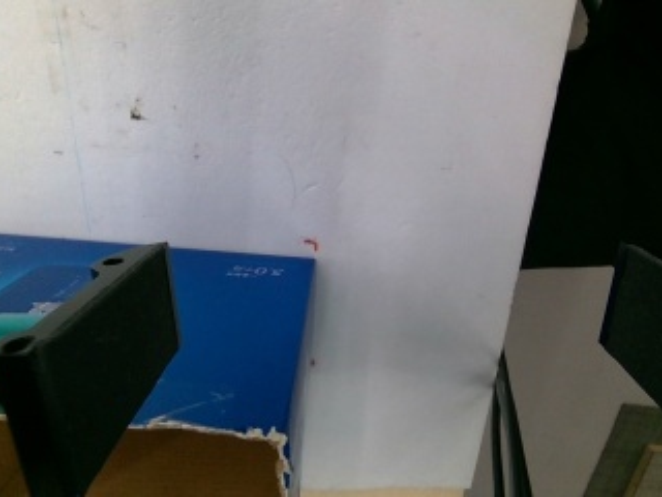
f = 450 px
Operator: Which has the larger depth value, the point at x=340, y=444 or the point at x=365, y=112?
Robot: the point at x=340, y=444
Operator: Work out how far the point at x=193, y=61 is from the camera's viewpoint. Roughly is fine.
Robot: 264 mm
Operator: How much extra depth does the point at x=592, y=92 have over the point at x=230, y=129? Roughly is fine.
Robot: 73 mm
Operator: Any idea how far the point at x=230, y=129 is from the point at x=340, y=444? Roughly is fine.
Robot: 251 mm
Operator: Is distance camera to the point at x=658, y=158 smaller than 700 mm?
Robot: yep
